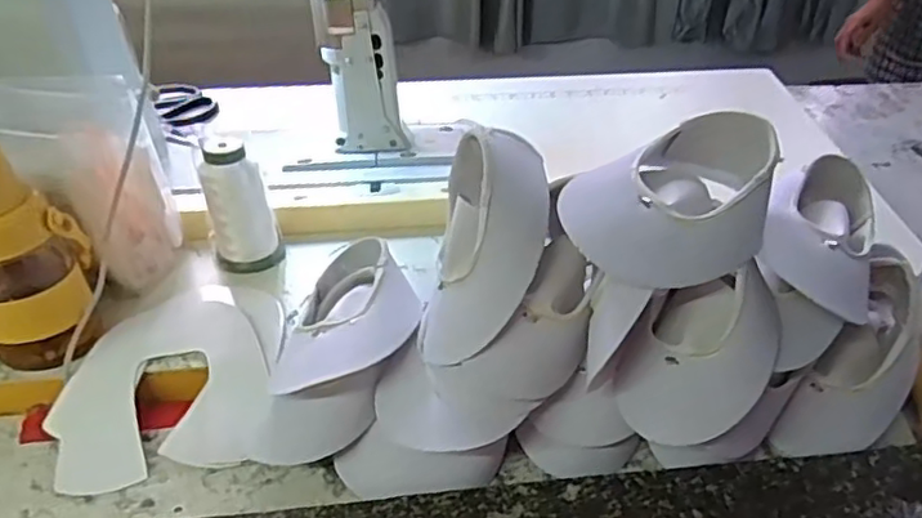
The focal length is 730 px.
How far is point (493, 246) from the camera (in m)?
0.466
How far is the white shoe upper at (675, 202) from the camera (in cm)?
47.5
